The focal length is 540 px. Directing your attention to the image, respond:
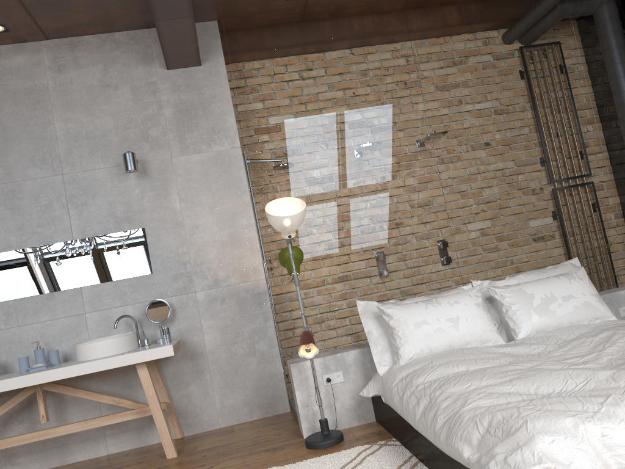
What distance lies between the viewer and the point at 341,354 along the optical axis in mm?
3686

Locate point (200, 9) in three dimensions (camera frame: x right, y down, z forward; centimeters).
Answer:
(-92, -185, 444)

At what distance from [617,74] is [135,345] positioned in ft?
15.7

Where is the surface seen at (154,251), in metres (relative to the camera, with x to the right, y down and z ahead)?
(-1.29, 0.14, 4.39)

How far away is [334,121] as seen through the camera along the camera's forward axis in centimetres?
407

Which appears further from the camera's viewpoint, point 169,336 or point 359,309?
point 169,336

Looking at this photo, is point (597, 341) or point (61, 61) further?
point (61, 61)

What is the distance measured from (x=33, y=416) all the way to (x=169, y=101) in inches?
106

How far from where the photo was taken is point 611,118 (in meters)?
5.43

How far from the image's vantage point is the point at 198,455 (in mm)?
3680

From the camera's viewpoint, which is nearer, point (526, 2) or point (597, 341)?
point (597, 341)

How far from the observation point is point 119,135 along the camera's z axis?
4451 mm

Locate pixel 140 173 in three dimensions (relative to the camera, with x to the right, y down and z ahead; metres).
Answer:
(-1.41, -0.50, 4.44)

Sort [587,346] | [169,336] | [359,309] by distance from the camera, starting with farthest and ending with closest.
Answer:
[169,336]
[359,309]
[587,346]

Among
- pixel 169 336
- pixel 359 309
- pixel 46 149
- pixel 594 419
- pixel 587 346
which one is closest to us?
pixel 594 419

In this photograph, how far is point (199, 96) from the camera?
4578 millimetres

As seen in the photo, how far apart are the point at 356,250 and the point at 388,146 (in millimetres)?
834

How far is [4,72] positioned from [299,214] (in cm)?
288

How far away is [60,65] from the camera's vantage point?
444cm

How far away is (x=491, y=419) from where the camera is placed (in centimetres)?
208

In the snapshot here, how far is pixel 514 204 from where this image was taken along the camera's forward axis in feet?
13.8

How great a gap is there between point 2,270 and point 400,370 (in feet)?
10.3

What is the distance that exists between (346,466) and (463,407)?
2.95 feet
